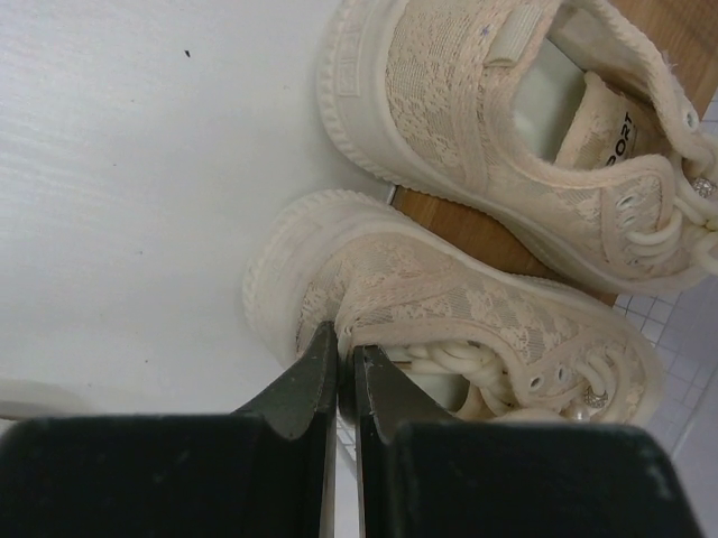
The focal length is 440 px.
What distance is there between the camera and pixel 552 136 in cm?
17.7

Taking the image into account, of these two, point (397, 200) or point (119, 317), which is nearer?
point (119, 317)

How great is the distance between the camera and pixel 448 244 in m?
0.169

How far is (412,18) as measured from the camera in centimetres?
12.9

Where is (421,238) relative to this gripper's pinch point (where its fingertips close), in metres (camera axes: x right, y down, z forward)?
(0.026, -0.033, 0.011)

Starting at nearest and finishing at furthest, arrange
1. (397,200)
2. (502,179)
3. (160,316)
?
1. (502,179)
2. (160,316)
3. (397,200)

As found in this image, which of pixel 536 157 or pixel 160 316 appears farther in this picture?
pixel 160 316

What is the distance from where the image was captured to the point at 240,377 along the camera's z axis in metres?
0.215

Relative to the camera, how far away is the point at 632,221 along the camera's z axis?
17.0 centimetres

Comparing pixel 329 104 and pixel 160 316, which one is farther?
pixel 160 316

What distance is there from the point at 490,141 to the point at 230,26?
11.4cm

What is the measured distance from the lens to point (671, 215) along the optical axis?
177mm

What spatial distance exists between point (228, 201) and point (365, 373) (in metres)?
0.120

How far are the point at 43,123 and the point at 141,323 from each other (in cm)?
8.4

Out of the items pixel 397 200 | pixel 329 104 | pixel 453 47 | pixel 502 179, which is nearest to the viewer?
pixel 453 47

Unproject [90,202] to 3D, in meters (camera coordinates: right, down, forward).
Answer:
(-0.103, -0.027, 0.167)

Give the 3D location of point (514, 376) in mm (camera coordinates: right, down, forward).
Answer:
(57, 38, 160)

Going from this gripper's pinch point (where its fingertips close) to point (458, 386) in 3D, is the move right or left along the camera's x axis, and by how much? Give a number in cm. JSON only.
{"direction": "right", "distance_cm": 4.3}

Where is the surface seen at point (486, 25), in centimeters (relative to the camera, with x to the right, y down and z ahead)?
(3.3, -6.4, 11.2)

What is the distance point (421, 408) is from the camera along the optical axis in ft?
0.258

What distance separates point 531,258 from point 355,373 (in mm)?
183

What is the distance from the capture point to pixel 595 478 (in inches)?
1.24

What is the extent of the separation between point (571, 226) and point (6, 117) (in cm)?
20.6

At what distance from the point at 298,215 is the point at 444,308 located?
6.8 cm

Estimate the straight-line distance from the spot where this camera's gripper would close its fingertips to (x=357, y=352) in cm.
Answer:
3.6

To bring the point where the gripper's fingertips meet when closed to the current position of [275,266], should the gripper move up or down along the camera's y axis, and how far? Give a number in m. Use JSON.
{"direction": "up", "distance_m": 0.023}

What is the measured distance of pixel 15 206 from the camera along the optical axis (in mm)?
158
